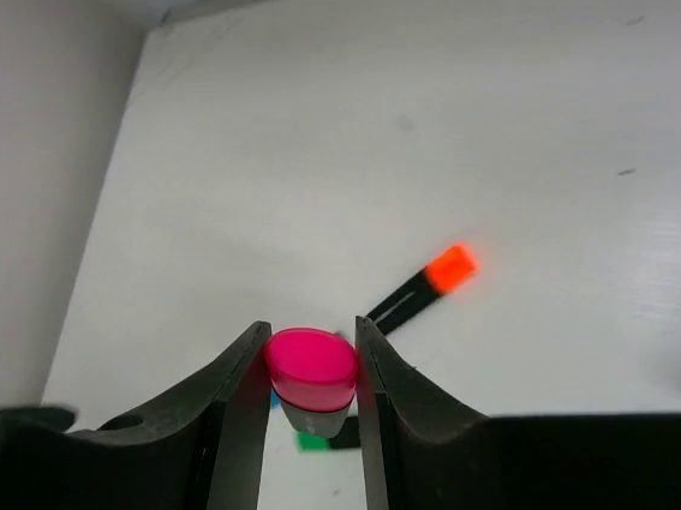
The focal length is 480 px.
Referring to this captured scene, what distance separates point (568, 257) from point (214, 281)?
1.182 feet

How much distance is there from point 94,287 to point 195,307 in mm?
231

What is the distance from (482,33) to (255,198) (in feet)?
0.90

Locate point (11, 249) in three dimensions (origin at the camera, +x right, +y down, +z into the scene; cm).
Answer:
(-48.2, -0.9, 68.0)

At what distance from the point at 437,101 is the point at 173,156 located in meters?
0.37

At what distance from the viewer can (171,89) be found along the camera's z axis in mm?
666

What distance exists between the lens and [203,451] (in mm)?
64

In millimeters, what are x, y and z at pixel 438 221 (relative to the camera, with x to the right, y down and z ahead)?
(80, -27, 390)

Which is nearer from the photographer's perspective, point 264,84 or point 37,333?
point 264,84

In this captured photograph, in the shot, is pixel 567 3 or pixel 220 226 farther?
pixel 220 226

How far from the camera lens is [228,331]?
50.0 centimetres

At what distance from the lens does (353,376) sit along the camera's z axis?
0.13 m

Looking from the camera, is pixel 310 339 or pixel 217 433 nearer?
pixel 217 433

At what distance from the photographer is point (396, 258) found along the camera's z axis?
0.41m

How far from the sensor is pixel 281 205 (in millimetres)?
495

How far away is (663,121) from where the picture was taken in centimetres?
31.5

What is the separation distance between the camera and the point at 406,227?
1.334 feet
